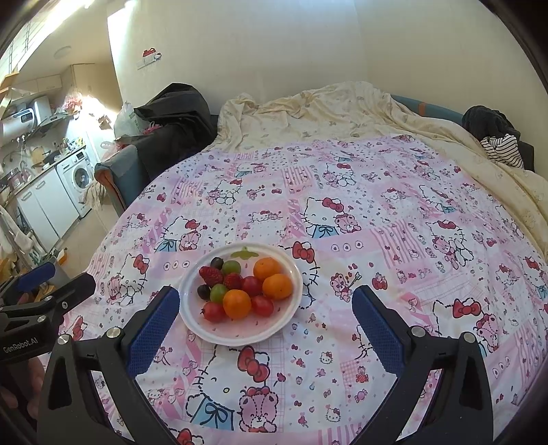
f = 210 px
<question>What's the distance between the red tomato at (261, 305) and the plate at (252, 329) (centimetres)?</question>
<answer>3.9 centimetres.</answer>
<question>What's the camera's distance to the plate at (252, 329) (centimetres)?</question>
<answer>27.7 centimetres.</answer>
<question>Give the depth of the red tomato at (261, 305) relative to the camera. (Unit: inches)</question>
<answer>11.4 inches.</answer>
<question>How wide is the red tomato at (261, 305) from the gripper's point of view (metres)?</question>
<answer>0.031 metres.</answer>
